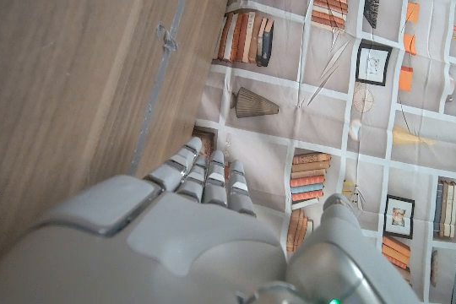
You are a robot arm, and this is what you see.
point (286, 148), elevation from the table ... 10.0 inches
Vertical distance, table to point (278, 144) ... 9.0 inches
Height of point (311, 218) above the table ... 14.3 inches
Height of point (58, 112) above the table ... 0.0 inches
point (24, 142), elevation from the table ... 0.0 inches
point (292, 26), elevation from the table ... 7.5 inches
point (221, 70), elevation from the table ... 1.2 inches
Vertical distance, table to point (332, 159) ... 15.4 inches
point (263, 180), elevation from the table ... 8.3 inches
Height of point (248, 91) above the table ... 4.5 inches
